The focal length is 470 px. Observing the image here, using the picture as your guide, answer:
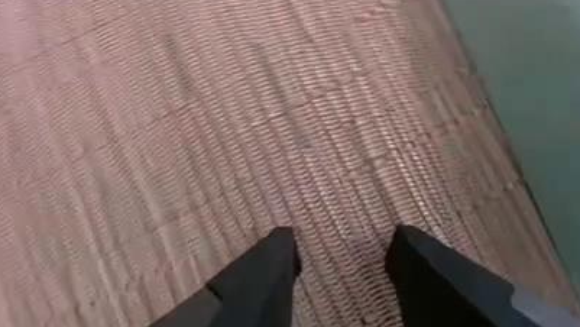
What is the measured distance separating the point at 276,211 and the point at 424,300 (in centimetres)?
4.2

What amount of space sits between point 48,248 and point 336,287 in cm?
7.0

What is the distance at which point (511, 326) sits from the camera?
61 mm

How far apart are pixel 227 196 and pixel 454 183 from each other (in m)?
0.054

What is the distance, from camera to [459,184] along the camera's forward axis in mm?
108

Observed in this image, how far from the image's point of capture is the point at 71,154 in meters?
0.119

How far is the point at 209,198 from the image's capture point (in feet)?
0.377

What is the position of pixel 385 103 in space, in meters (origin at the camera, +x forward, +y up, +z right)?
(0.114, 0.015, 0.023)

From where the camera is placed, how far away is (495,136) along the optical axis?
0.109 metres

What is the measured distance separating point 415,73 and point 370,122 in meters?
0.016

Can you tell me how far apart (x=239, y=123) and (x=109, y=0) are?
4.8cm

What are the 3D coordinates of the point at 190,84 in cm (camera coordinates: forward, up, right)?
(12.0, 2.0, -2.5)

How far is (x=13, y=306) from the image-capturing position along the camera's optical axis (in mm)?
114

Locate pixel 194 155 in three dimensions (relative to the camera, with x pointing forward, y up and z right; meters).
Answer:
(0.117, 0.002, -0.023)

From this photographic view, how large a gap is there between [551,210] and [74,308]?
0.371 ft

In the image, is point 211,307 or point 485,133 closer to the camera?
point 211,307

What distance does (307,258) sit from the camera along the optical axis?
111mm

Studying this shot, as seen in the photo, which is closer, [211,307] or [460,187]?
[211,307]

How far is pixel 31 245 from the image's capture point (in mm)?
116

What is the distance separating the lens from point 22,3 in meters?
0.126
